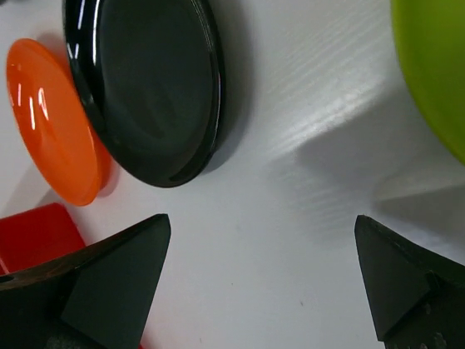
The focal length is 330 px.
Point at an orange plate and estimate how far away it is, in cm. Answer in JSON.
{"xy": [67, 152], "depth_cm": 32.4}
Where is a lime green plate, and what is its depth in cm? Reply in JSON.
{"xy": [462, 33], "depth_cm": 10.9}
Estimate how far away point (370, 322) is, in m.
0.179
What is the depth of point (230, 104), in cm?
18.6
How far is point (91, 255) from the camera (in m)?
0.094
